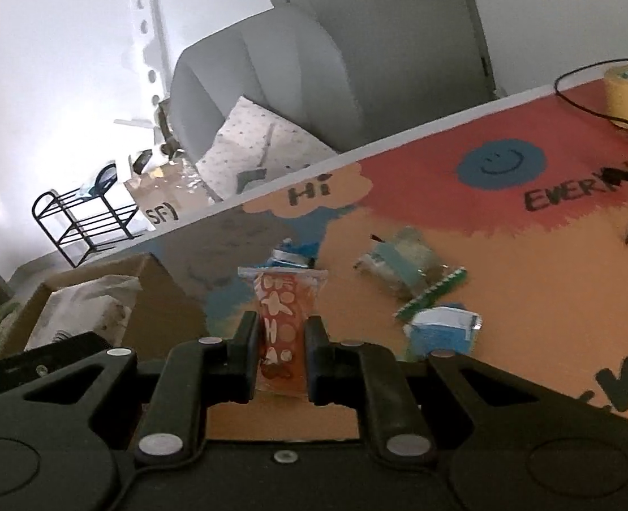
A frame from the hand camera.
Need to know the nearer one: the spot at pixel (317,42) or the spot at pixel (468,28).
The spot at pixel (317,42).
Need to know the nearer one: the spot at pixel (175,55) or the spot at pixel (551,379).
The spot at pixel (551,379).
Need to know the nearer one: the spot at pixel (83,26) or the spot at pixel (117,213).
The spot at pixel (83,26).
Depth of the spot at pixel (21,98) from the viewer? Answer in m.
Maybe 1.74 m.
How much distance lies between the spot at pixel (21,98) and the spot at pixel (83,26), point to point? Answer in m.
The distance is about 0.57 m.
